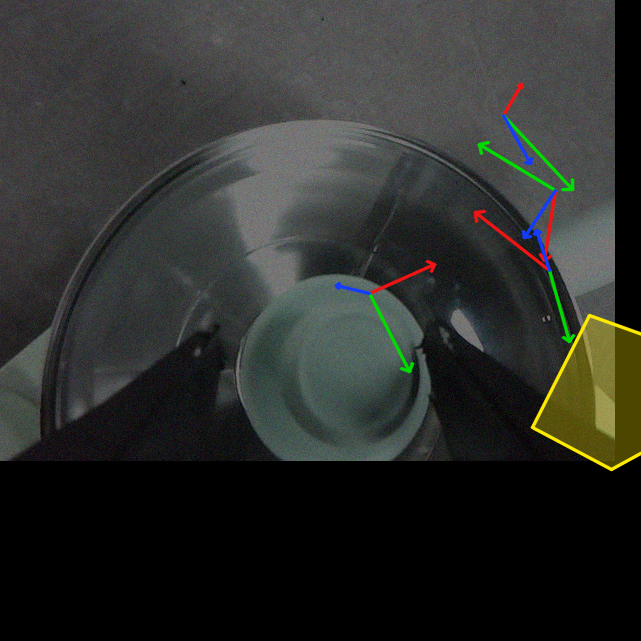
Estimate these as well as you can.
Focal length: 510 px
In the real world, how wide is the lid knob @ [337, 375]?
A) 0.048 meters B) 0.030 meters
A) 0.048 meters
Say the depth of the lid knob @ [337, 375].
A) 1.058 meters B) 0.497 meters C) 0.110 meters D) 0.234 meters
C) 0.110 meters
